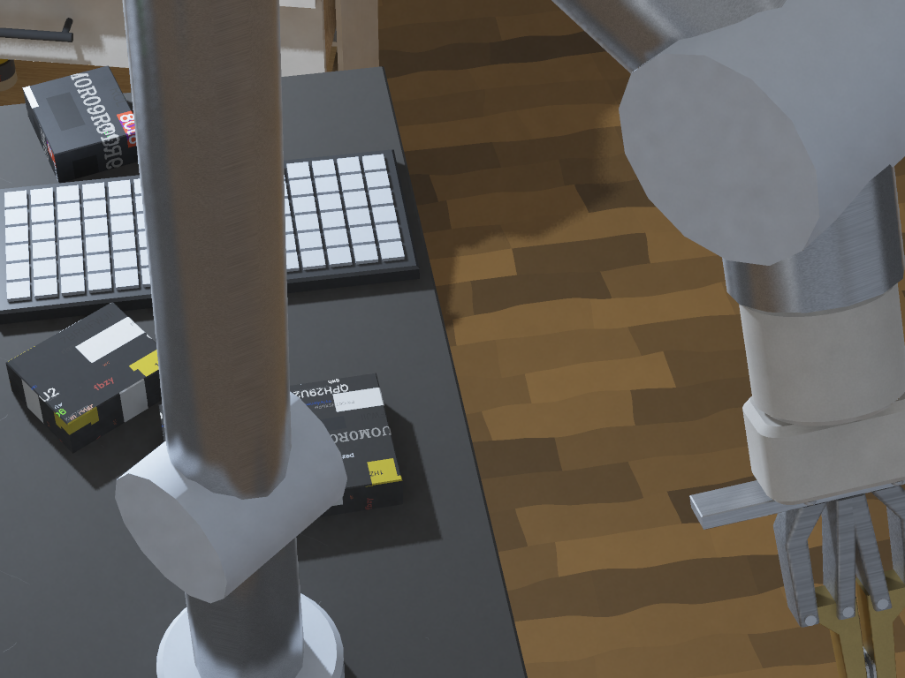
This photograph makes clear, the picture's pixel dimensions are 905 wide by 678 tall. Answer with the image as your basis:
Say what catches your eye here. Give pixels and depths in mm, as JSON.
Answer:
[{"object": "box", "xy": [88, 377], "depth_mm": 1403}]

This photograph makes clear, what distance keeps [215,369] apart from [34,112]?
2.111ft

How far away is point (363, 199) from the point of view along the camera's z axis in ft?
5.07

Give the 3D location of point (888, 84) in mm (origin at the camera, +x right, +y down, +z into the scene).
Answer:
(149, -87, 714)

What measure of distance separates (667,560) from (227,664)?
134.8 centimetres

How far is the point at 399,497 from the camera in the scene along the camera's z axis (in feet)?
4.47

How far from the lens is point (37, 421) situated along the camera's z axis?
1416mm

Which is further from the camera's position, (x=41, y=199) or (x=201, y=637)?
(x=41, y=199)

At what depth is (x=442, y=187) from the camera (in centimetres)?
293.0

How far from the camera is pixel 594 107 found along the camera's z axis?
10.009 ft

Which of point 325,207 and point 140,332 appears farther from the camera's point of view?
point 325,207

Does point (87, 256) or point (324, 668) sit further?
point (87, 256)

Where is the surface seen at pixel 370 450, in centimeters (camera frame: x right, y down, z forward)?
(-5.3, 7.3, 136.7)

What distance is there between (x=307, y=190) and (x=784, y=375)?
0.83 m

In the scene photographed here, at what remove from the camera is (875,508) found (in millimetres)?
2545

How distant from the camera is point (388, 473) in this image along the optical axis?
135.4 centimetres

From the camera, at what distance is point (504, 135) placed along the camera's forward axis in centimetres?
300.7

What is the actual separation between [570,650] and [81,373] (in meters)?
1.12
